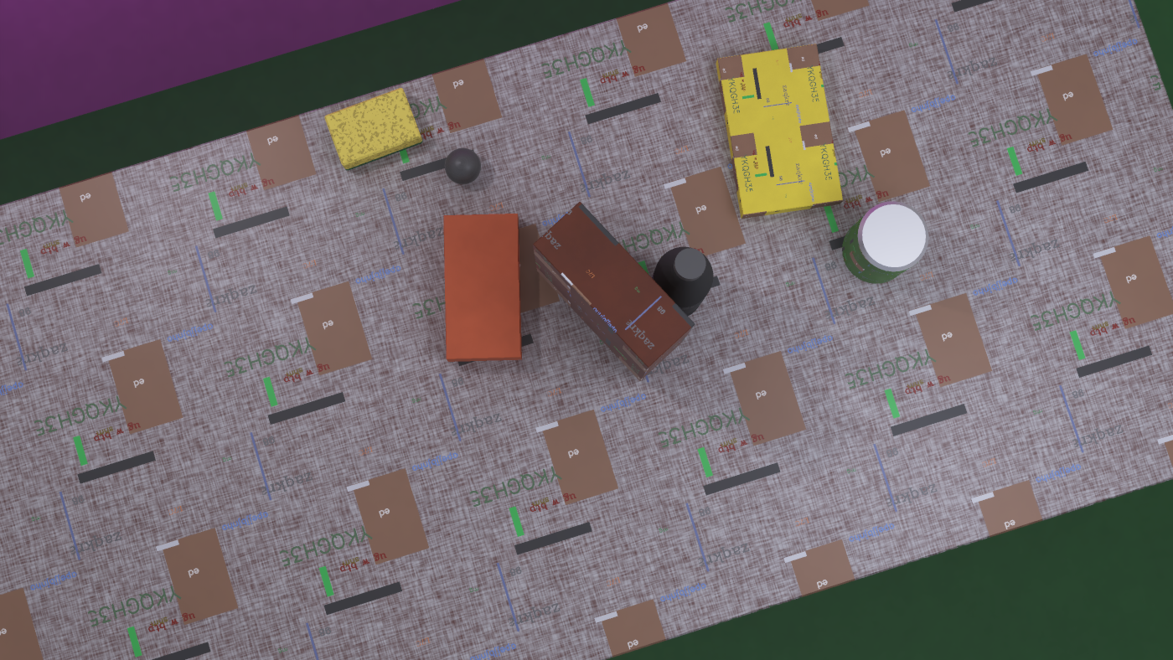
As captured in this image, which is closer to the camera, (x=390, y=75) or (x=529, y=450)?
(x=529, y=450)

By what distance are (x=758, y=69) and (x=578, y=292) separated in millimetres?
380

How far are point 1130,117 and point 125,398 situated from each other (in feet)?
3.778

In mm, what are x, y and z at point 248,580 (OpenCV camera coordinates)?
(-365, 271, 1803)

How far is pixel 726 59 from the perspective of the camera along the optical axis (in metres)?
1.838

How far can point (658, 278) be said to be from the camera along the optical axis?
1688mm

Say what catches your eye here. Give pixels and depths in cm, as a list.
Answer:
- can (885,242): 173.2 cm
- box (482,287): 180.0 cm

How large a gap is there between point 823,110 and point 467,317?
45.0 centimetres

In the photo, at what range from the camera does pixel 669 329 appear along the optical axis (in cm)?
162.7

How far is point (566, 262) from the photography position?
163.3cm

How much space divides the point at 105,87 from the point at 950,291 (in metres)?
1.449

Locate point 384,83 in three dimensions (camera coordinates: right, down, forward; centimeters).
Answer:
(-33.2, -40.5, 274.5)

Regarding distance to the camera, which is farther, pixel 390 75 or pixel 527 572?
pixel 390 75

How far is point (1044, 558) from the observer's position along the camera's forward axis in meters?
2.679

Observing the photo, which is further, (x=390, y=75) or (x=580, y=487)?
(x=390, y=75)

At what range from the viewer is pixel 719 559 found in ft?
5.934

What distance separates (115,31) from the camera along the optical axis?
240.5cm

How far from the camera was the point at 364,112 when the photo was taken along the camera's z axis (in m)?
1.820
